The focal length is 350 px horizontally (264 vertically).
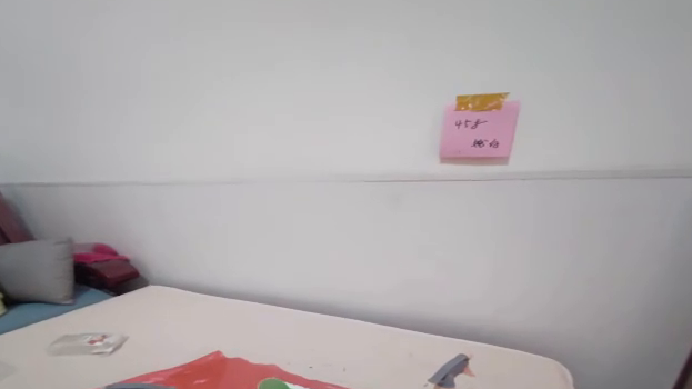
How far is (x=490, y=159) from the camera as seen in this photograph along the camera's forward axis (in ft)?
2.65

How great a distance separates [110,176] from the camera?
1335 millimetres

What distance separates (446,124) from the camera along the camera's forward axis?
838mm

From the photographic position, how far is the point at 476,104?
2.671ft

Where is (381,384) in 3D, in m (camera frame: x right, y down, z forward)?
(0.074, 0.493, 0.598)

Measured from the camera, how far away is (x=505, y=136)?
0.80 meters

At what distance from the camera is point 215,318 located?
876 mm

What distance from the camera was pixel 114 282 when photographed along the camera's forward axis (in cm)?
112.3

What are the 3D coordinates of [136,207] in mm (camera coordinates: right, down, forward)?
(-783, 65, 1269)

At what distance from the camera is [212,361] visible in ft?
2.09

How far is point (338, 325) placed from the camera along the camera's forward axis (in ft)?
2.89

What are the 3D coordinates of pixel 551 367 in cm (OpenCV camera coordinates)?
(44.1, 49.3, 69.6)
